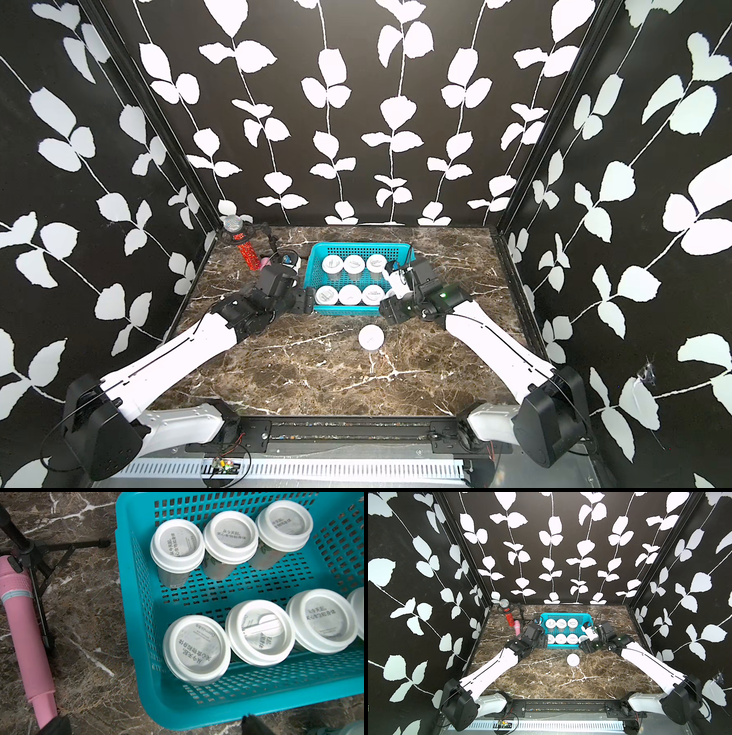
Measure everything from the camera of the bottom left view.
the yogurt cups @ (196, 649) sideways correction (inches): right 1.7
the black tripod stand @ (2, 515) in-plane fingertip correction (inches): left 6.2, up 3.1
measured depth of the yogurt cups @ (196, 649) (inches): 8.1
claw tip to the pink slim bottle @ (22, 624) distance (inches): 9.7
